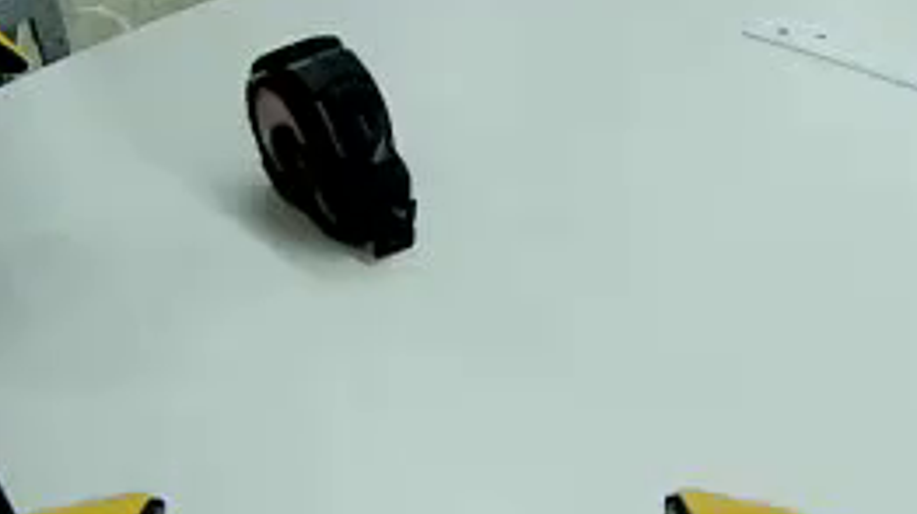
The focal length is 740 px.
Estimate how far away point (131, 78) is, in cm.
55.6
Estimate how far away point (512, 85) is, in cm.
49.2
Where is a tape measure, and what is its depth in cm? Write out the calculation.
Pixel: (330, 162)
Edges: (293, 47), (362, 245)
Size in pixels = sqrt((362 - 293)^2 + (245 - 47)^2) = 210 px
True size: about 9.8 cm
Distance = focal length * true size / size in pixels = 740 * 9.8 / 210 = 34.5 cm
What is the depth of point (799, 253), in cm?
31.9
